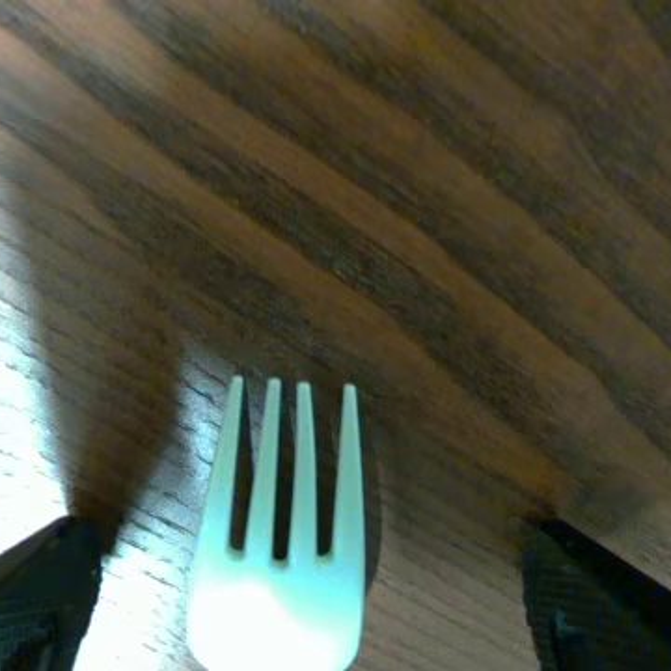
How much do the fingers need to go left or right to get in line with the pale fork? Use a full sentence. The lateral move that lines the hand up with the pale fork is 0.3 cm left.
